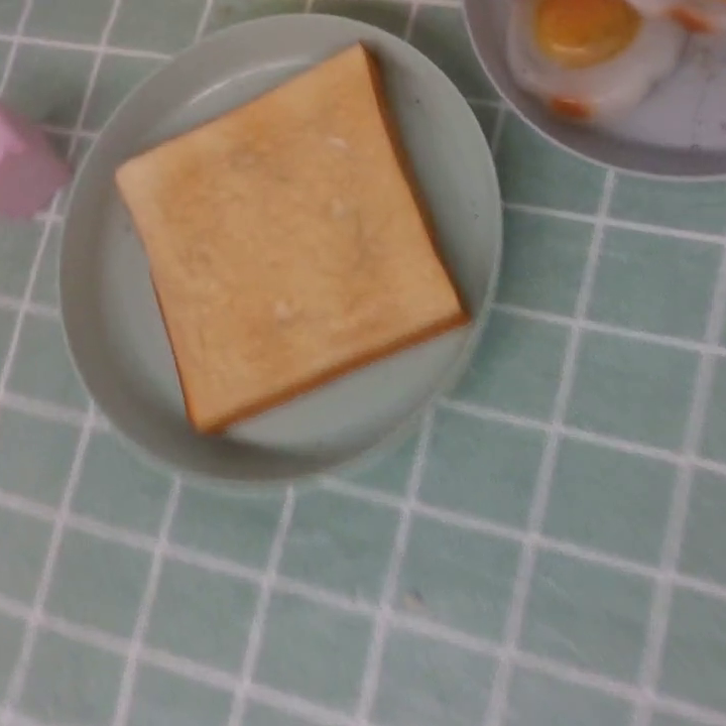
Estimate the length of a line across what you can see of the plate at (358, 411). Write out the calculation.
Actual span ≈ 18.5 cm
Edges: (62, 248), (500, 248)
Span in the image = 500 - 62 = 438 px
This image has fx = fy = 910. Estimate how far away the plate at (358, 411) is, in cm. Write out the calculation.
Distance from the camera = focal length × actual span / span in the image = 910 × 18.5 / 438 = 38.4 cm
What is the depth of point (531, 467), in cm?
33.7
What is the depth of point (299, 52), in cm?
38.4
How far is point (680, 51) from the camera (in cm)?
35.2
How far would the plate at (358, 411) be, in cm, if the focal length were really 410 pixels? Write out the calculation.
Distance from the camera = focal length × actual span / span in the image = 410 × 18.5 / 438 = 17.3 cm
